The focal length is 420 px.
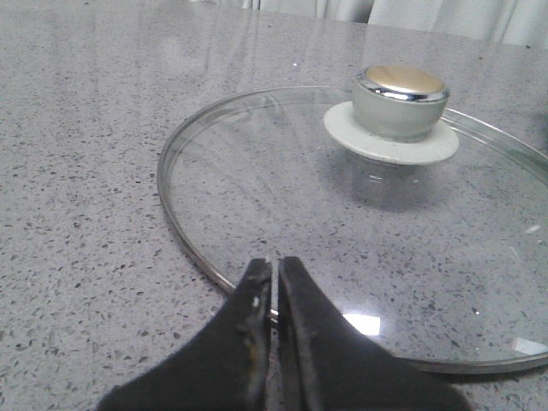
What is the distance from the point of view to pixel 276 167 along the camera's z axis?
10.10 inches

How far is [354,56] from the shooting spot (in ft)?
1.526

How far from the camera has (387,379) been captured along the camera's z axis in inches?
2.28

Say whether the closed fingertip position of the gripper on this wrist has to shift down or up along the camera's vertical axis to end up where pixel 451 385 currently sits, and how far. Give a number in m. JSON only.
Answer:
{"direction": "down", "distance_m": 0.036}

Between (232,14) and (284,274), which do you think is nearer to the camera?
(284,274)

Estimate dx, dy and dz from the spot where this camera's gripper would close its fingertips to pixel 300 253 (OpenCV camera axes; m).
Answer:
(0.012, -0.003, 0.080)

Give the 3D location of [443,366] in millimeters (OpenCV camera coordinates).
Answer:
(60, 63, 151)

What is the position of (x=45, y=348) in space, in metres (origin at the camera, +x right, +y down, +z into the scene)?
(-0.077, 0.054, 0.144)

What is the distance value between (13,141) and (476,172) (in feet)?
0.935

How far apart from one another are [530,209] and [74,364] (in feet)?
0.800

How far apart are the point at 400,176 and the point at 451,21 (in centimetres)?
42.1

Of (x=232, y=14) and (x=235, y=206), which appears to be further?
(x=232, y=14)

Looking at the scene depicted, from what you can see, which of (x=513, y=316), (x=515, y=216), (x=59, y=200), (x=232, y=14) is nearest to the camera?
(x=513, y=316)

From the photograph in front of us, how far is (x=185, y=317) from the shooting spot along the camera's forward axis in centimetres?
16.1

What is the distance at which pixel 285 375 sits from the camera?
0.322 ft

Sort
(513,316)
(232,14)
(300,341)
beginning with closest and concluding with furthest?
(300,341) < (513,316) < (232,14)

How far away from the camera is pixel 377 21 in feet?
1.934

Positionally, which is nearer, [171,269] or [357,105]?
[171,269]

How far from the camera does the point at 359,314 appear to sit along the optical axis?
17.0cm

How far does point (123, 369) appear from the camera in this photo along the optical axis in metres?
0.141

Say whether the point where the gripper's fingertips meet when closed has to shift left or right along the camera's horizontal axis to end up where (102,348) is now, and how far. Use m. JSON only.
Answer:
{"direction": "left", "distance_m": 0.059}

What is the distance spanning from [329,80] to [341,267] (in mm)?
244

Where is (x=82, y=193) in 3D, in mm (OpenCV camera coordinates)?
(-97, 3, 215)

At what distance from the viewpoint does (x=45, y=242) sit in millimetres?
185

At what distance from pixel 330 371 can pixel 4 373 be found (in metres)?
0.125

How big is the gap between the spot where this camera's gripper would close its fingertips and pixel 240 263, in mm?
72

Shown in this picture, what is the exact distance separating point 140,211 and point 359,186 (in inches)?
4.87
